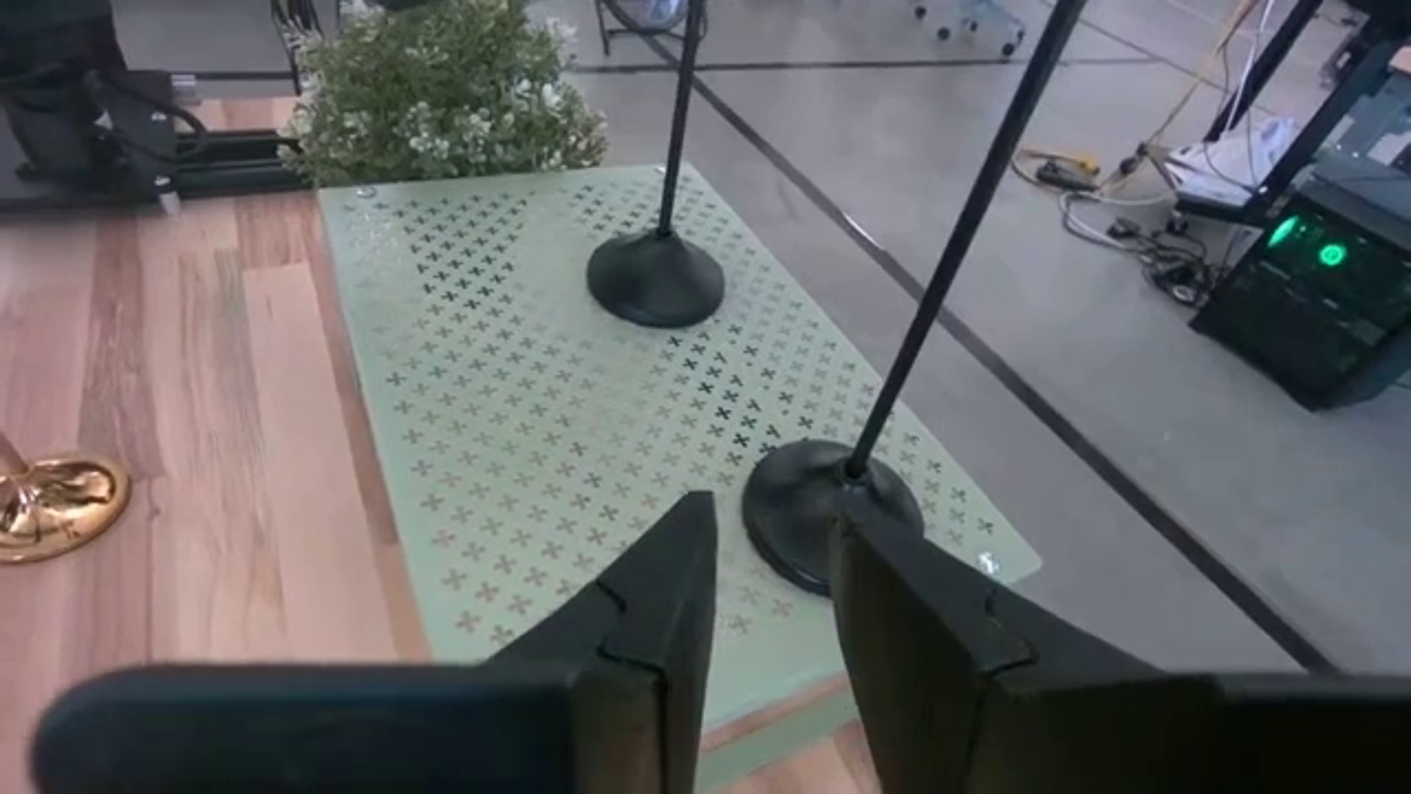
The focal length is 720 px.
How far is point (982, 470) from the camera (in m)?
1.698
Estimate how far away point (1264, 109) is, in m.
2.994
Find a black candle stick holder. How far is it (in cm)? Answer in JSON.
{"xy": [821, 481], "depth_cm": 26.0}
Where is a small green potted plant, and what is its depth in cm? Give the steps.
Pixel: (437, 100)
Edges: (301, 99), (560, 81)
Apparent span = √((560 − 301)² + (99 − 81)²) = 260 px
Actual span ≈ 14.3 cm
Depth = focal length × actual span ÷ apparent span = 720 × 14.3 ÷ 260 = 39.6 cm
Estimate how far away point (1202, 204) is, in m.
2.719
